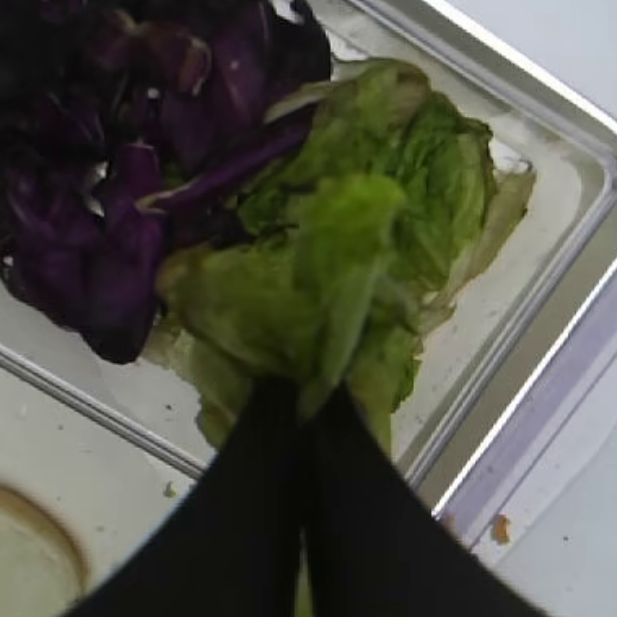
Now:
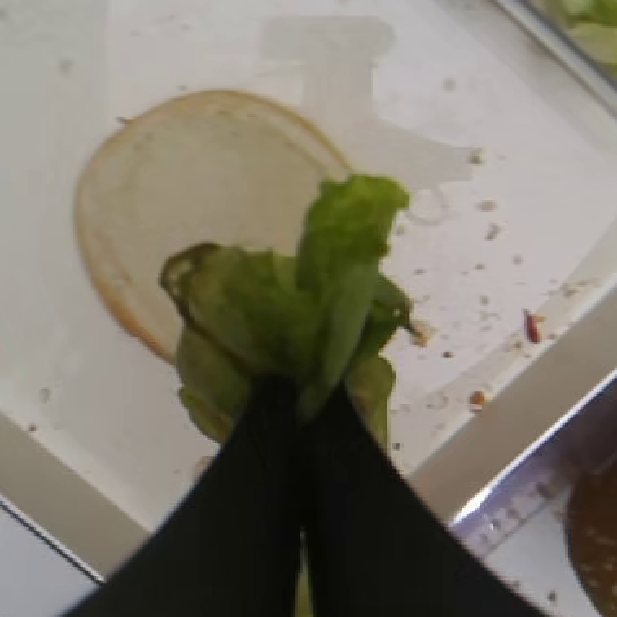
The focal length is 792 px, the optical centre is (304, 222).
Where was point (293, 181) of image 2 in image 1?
out of view
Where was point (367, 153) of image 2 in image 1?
[66, 505]
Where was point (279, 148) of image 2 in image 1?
out of view
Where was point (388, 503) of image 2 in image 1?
on the gripper
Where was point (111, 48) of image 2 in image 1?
out of view
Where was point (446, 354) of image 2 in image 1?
out of view
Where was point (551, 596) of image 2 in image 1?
out of view
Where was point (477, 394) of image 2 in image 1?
out of view
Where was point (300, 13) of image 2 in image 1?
out of view
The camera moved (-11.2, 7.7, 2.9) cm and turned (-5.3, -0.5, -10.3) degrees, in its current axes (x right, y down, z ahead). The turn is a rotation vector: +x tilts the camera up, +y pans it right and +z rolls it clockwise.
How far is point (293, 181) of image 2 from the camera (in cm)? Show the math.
In image 1: out of view, so can't triangulate
Depth ≈ 24.1 cm
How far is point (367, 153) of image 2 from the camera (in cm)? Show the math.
In image 1: (66, 505)
Lens distortion: small
Without the rotation = (66, 505) rotated by (5.3, 0.5, 10.3) degrees = (40, 380)
Disparity in x = 40 - 367 = -327 px
Pixels from centre = 40 - 304 = -264 px
Depth = (focal length × move right - pixels from centre × move ahead) / disparity = (792 × (-11.2) - (-264) × 2.9) / (-327) = (-8870.4 - (-765.6)) / (-327) = -8104.8 / (-327) = 24.8 cm
